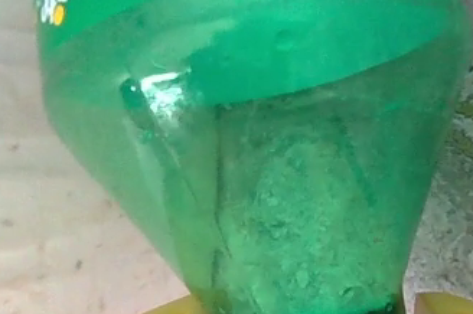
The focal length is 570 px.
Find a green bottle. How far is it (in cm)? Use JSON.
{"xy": [253, 23], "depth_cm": 6.2}
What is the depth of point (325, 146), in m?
0.07
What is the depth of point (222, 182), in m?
0.07
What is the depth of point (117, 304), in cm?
12.1
